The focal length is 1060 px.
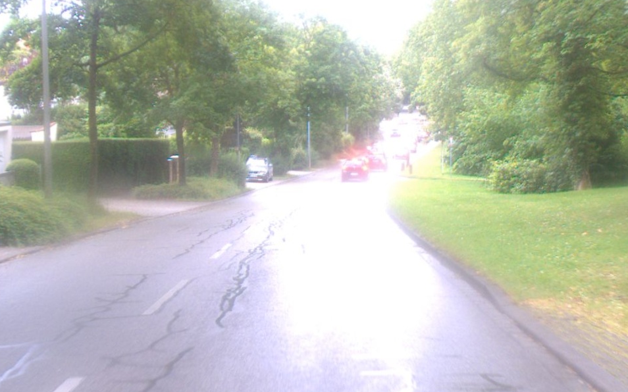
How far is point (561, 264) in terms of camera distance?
41.2ft

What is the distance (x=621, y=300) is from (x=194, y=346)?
462 centimetres

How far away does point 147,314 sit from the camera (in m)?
10.3

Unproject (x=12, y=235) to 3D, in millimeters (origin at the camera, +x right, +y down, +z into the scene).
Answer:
(-5645, 696, 20126)

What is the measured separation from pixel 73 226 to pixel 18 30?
1233cm

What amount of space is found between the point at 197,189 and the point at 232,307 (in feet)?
121

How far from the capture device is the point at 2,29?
31.5 meters

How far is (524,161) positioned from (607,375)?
127 ft

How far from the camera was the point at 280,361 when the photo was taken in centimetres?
788

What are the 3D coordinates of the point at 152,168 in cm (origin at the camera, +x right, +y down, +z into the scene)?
(-840, -140, 5543)

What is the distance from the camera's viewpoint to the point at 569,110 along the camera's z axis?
37.0 m

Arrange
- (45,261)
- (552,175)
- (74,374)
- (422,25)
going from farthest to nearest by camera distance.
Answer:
(422,25), (552,175), (45,261), (74,374)

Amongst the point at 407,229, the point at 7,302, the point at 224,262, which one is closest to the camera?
the point at 7,302

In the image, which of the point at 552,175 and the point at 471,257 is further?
the point at 552,175

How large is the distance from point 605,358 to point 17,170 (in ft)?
108

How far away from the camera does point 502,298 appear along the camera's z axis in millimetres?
11319

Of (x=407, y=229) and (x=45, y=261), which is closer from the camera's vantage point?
(x=45, y=261)

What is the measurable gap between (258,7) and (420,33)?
26.3 meters

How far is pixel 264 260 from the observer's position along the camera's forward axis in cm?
1589

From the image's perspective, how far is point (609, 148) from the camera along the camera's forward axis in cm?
4364

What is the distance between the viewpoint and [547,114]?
139 feet

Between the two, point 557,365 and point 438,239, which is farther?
point 438,239

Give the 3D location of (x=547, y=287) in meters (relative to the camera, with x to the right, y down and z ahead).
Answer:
(2.51, 0.94, 11.42)
